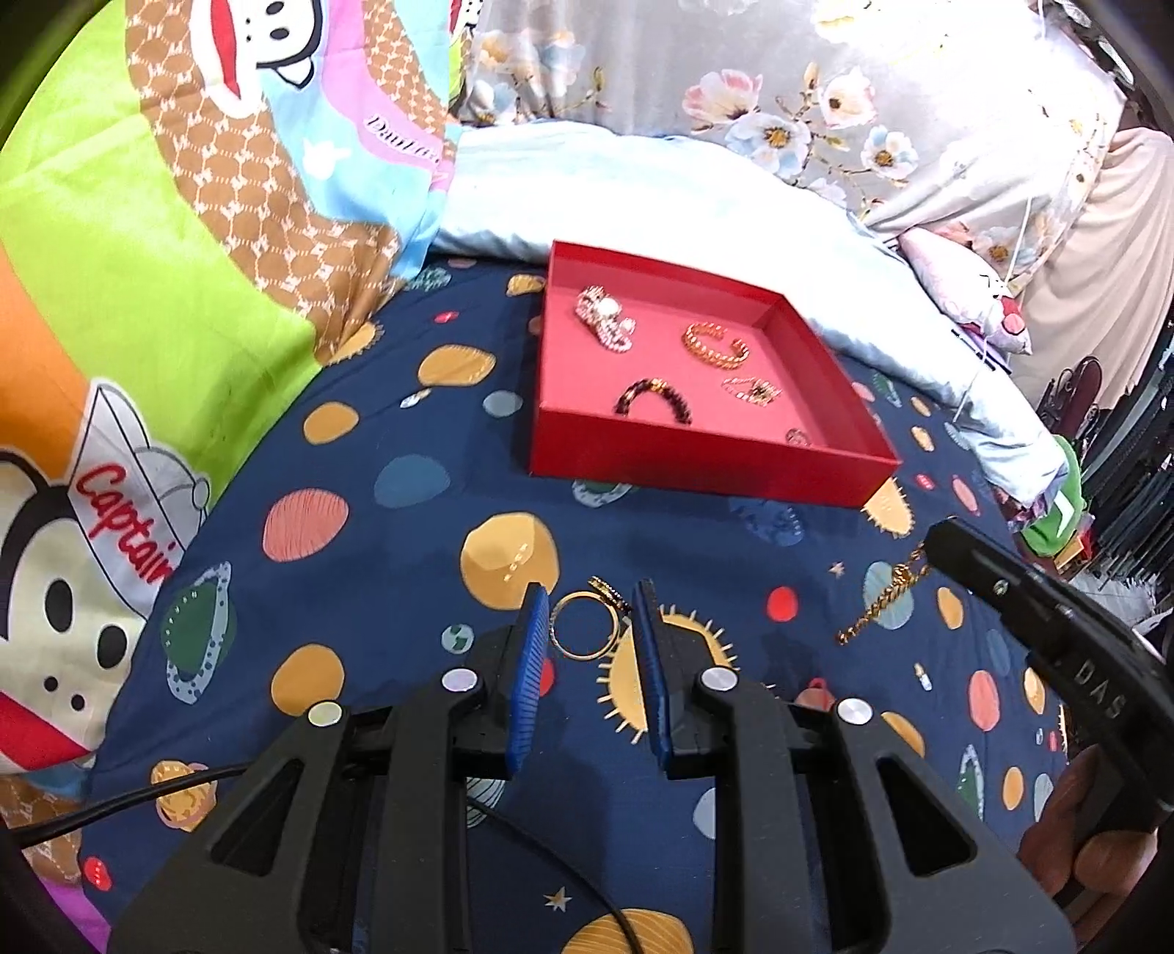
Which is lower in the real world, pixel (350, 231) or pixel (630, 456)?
It's pixel (630, 456).

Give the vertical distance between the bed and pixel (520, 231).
It's 0.039 m up.

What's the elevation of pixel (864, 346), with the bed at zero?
It's 0.027 m up.

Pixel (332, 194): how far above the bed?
Its height is 0.078 m.

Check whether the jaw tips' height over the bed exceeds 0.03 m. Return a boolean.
true

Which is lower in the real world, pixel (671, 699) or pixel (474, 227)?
Pixel (474, 227) is lower.

